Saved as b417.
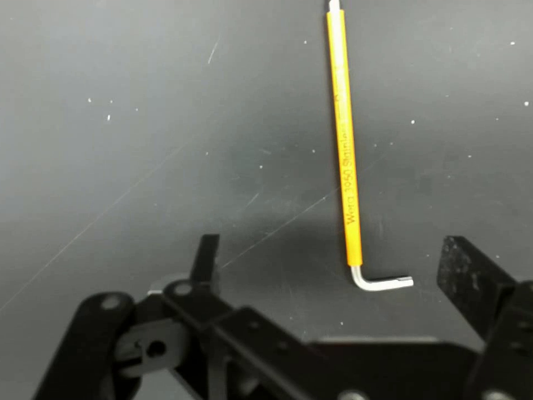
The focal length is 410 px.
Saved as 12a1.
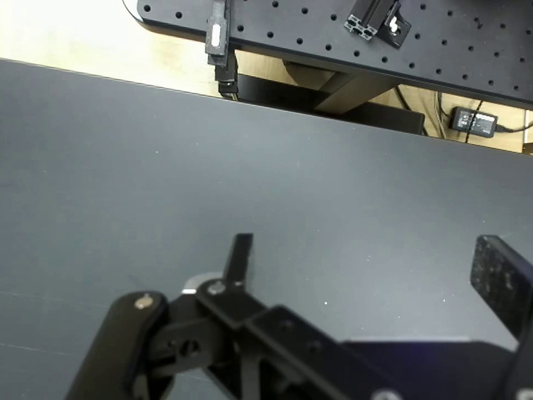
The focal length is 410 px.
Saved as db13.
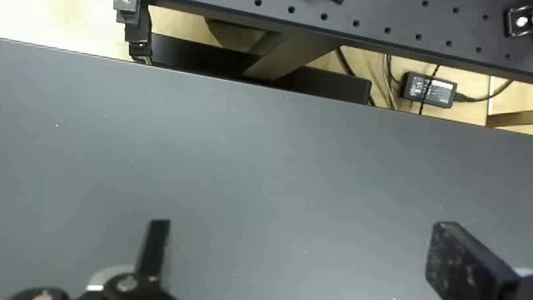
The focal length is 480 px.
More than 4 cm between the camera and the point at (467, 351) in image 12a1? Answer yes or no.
yes
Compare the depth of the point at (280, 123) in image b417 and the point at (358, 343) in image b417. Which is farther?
the point at (280, 123) in image b417
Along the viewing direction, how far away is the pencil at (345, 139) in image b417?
21 cm
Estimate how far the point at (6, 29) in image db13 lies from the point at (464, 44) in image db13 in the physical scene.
114 cm
